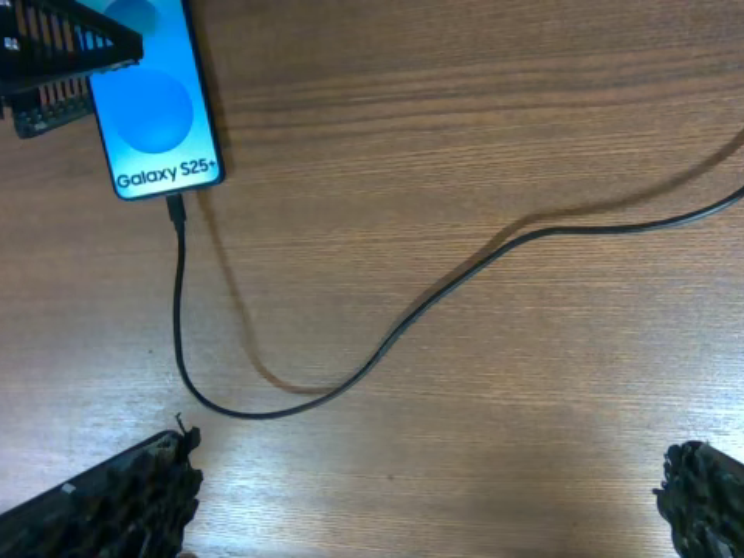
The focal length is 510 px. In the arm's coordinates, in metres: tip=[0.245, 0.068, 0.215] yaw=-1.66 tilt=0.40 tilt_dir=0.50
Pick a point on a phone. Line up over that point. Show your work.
Phone: at (149, 95)
Spot straight below the gripper: (520, 299)
Error right in the picture ≈ -0.258 m
Error up in the picture ≈ 0.137 m
Picture right, in the arm's axes = (cos(yaw), sin(yaw)) = (cos(-1.66), sin(-1.66)) = (-0.089, -0.996)
Picture up, in the arm's axes = (-sin(yaw), cos(yaw)) = (0.996, -0.089)
Move = error right · picture right + error up · picture up = -0.258 · (-0.089, -0.996) + 0.137 · (0.996, -0.089) = (0.159, 0.245) m
Goal = tip + move = (0.245, 0.068) + (0.159, 0.245) = (0.404, 0.313) m
Distance to move = √(0.159² + 0.245²) = 0.292 m
Already lined up (within 0.02 m)? 0.292 ≥ 0.02, so no
